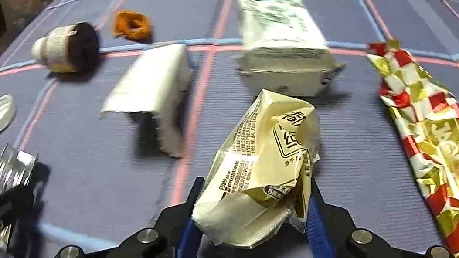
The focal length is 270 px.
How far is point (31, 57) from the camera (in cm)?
24.0
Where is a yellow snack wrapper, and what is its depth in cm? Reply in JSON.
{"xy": [259, 180], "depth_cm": 9.5}
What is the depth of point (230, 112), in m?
0.17
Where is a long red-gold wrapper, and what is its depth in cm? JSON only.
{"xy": [450, 184], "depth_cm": 11.6}
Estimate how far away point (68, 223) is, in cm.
12.4
